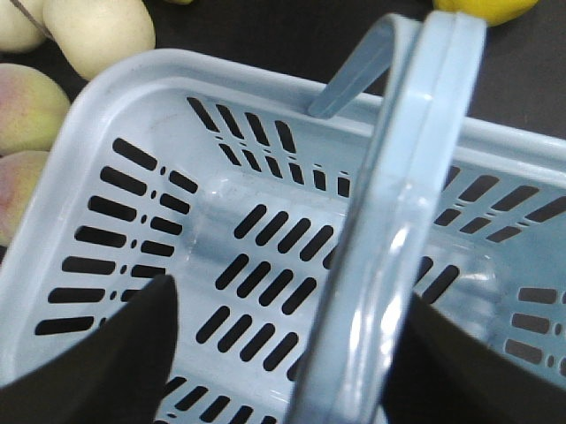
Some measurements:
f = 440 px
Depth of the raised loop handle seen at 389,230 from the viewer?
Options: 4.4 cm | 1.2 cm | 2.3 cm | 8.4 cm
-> 8.4 cm
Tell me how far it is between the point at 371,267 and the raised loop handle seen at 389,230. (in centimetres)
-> 0.8 cm.
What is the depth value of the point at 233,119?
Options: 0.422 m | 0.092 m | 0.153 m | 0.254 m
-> 0.254 m
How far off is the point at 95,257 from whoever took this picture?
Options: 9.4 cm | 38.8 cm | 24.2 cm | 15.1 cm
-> 24.2 cm
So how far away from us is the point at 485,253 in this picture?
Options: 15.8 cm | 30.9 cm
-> 30.9 cm
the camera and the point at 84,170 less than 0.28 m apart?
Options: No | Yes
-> Yes
